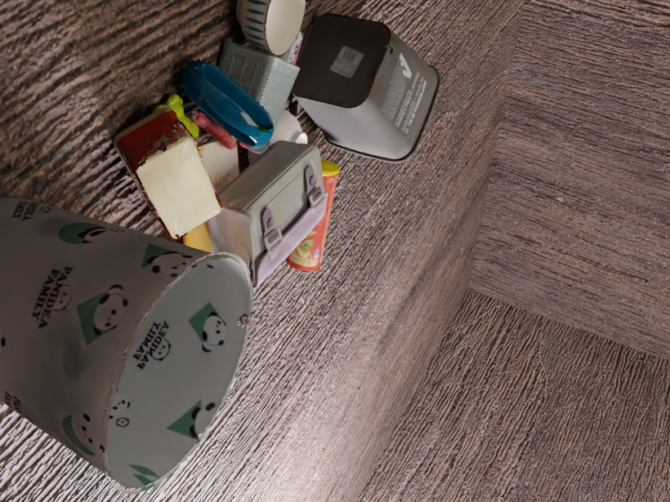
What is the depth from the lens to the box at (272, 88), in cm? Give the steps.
Edge pixels: (299, 30), (303, 143)
Physical size across the view: about 17.0 cm
Size in pixels = sqrt((303 - 299)^2 + (143 - 30)^2) = 113 px
Focal length: about 750 px
Depth = focal length * physical size / size in pixels = 750 * 17.0 / 113 = 112.8 cm
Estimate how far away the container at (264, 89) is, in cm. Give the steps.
Edge pixels: (218, 61), (292, 88)
Physical size across the view: about 11.0 cm
Size in pixels = sqrt((292 - 218)^2 + (88 - 61)^2) = 79 px
Depth = focal length * physical size / size in pixels = 750 * 11.0 / 79 = 104.4 cm
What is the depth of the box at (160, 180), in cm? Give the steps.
Edge pixels: (139, 120), (200, 225)
Physical size across the view: about 15.1 cm
Size in pixels = sqrt((200 - 139)^2 + (225 - 120)^2) = 121 px
Depth = focal length * physical size / size in pixels = 750 * 15.1 / 121 = 93.6 cm
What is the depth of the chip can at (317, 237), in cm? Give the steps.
Edge pixels: (337, 163), (300, 271)
Physical size across the view: about 21.7 cm
Size in pixels = sqrt((337 - 300)^2 + (271 - 163)^2) = 114 px
Depth = focal length * physical size / size in pixels = 750 * 21.7 / 114 = 142.8 cm
